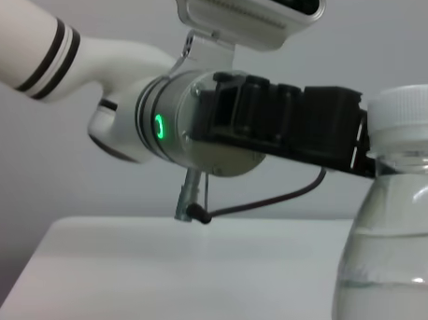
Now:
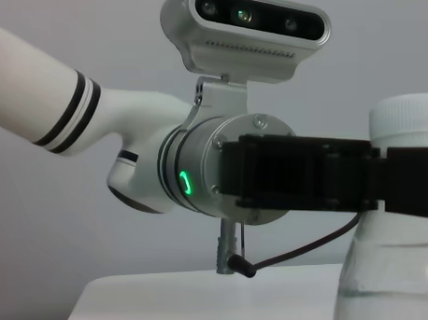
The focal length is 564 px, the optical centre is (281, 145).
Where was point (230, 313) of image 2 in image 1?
[188, 258]
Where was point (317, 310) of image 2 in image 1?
[270, 260]
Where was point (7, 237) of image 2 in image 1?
out of view
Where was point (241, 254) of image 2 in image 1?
[202, 204]
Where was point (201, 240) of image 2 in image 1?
[166, 187]
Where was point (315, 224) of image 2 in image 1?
[277, 180]
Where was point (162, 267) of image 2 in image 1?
[127, 210]
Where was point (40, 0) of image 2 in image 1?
out of view
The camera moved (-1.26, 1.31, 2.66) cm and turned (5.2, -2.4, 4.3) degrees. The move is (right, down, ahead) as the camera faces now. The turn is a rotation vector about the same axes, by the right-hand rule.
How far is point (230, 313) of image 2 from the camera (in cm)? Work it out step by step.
Match in image 1: (188, 258)
Lens distortion: small
Without the rotation = (188, 258) rotated by (-5.2, 2.4, -4.3) degrees = (221, 317)
Parallax in x = 221 - 230 = -9 px, too small to triangulate
Depth: about 60.8 cm
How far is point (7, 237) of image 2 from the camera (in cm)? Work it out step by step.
Match in image 1: out of view, so can't triangulate
Depth: about 70.4 cm
